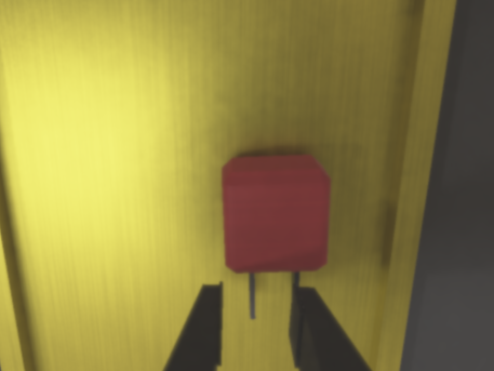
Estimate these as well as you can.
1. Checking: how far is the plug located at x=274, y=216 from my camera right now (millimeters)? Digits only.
129
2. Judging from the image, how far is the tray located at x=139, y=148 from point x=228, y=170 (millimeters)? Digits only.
28
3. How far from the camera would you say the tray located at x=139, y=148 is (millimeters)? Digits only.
141
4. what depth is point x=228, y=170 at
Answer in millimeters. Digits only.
132
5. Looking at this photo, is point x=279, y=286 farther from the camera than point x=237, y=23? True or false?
true
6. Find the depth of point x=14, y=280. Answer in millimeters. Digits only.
149
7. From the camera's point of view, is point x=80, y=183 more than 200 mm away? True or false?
false
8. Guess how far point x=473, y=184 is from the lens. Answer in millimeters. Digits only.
153
